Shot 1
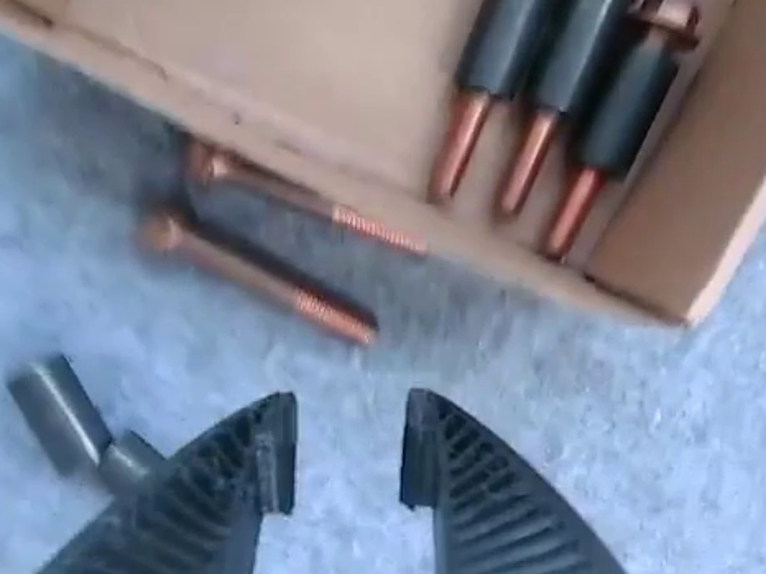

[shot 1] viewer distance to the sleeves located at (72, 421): 22 centimetres
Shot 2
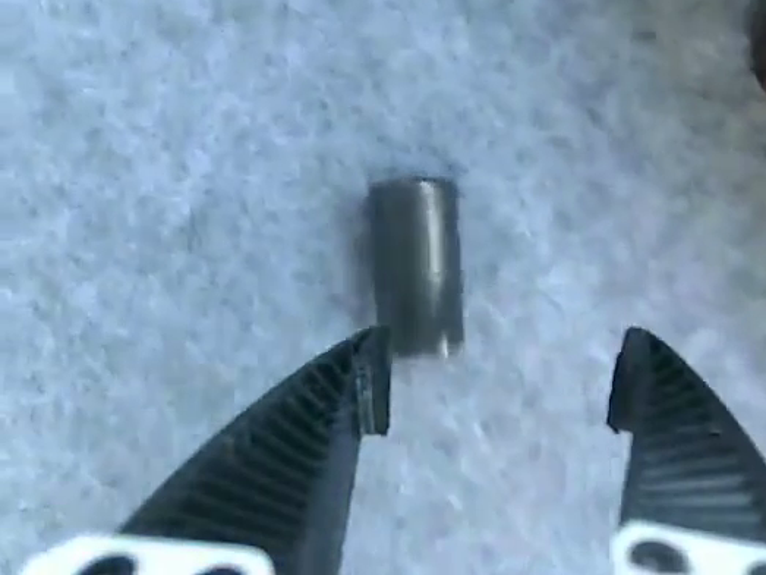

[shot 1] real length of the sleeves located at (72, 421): 4 centimetres
